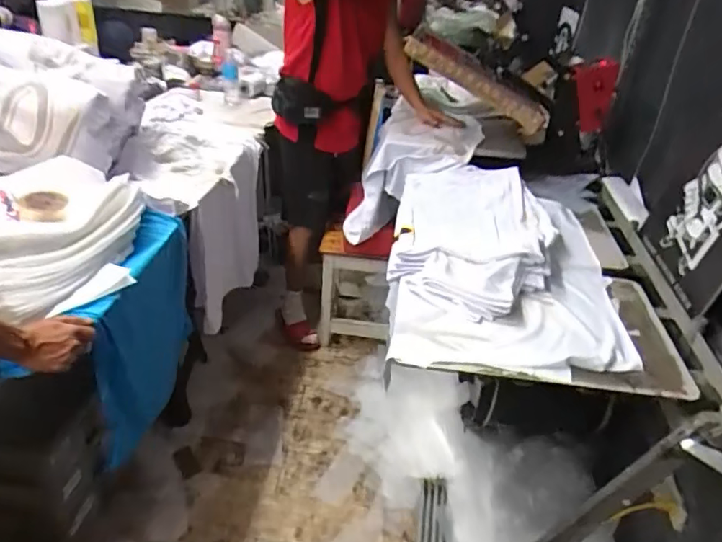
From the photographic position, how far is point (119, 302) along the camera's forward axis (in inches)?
43.62

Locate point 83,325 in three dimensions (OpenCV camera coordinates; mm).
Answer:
(-500, 98, 991)

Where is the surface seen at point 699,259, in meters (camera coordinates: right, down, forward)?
(0.784, -0.026, 1.274)

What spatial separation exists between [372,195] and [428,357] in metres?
0.881

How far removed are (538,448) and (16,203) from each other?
1683 mm

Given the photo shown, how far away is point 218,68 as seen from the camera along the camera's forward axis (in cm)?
243.9

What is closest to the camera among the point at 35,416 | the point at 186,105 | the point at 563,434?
the point at 35,416

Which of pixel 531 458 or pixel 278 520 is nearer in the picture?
pixel 278 520

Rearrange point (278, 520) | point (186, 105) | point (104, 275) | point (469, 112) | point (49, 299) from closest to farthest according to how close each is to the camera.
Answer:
point (49, 299) → point (104, 275) → point (278, 520) → point (186, 105) → point (469, 112)

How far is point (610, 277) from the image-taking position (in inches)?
53.51

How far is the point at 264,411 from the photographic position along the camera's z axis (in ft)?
6.723

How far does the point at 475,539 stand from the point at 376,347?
2.813 ft

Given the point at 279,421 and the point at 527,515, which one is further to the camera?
the point at 279,421

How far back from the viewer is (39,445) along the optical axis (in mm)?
1295

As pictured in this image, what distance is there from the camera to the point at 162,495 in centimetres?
168.3

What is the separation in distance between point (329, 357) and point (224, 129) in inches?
39.91

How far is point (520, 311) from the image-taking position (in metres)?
1.206

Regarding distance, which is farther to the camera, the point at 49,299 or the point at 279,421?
the point at 279,421

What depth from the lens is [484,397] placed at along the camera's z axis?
1.785 metres

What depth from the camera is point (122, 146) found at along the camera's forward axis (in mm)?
1542

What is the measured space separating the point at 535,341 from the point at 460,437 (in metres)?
0.912

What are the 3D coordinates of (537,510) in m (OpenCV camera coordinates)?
(0.540, 0.732, 1.678)

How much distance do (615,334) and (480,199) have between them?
60.0cm
